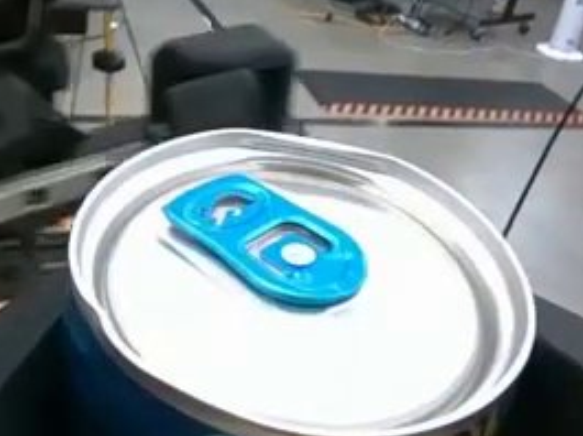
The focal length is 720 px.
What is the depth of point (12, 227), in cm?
19.1
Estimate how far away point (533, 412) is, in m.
0.080
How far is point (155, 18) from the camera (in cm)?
382.8
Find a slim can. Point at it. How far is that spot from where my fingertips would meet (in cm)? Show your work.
Where the fingertips would meet: at (274, 290), depth ≈ 10.9 cm
Slim can: at (302, 320), depth ≈ 8.0 cm
Forward = object depth - fingertip depth = 8.0 - 10.9 = -2.9 cm
Right of the fingertips ≈ 0.0 cm
Down from the fingertips ≈ -0.1 cm
Straight-line distance = √(forward² + right² + down²) = √((-2.9)² + 0.0² + (-0.1)²) = 2.9 cm
